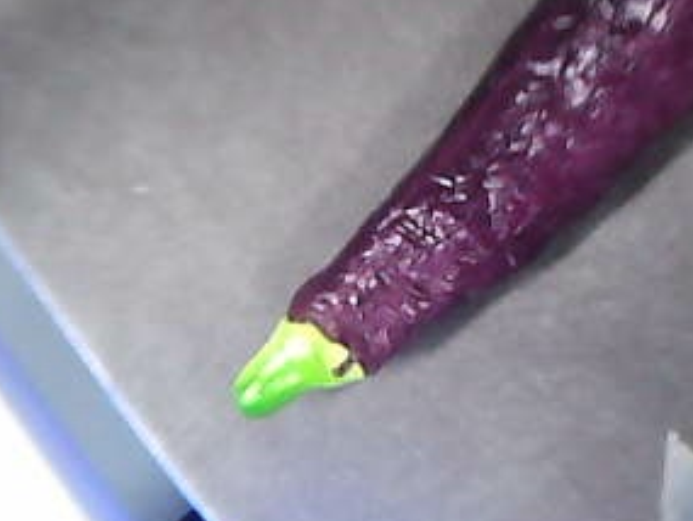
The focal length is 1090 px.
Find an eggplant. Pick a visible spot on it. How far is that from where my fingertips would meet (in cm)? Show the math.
Where the fingertips would meet: pixel (302, 473), depth: about 13.4 cm
Eggplant: pixel (555, 108), depth: about 24.3 cm
Ahead = object depth - fingertip depth = 24.3 - 13.4 = 10.9 cm
Right of the fingertips: about 5.6 cm
Down from the fingertips: about -6.0 cm
Straight-line distance = sqrt(ahead^2 + right^2 + down^2) = sqrt(10.9^2 + 5.6^2 + (-6.0)^2) = 13.6 cm
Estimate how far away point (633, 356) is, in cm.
26.3
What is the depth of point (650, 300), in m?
0.26
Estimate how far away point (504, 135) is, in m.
0.25
